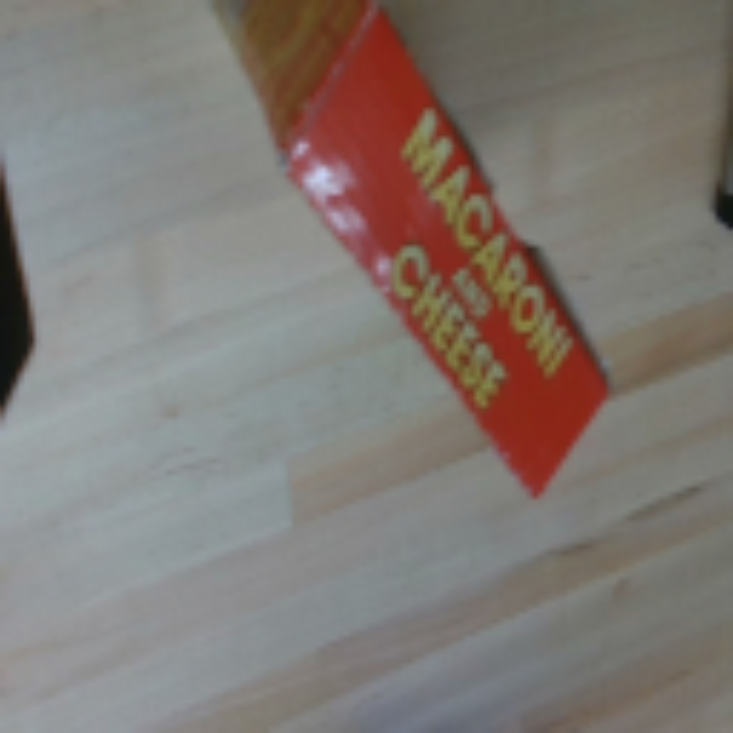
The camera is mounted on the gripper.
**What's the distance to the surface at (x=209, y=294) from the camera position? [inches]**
Around 13.8 inches.

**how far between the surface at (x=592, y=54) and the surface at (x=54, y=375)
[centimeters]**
Straight line: 29.3 centimeters.

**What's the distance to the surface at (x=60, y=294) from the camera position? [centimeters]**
Around 32.9 centimeters.

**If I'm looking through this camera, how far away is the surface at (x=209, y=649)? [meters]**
It's 0.420 meters away.

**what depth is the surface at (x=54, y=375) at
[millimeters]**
Somewhere near 341 millimeters.

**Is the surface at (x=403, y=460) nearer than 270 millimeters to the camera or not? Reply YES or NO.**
NO

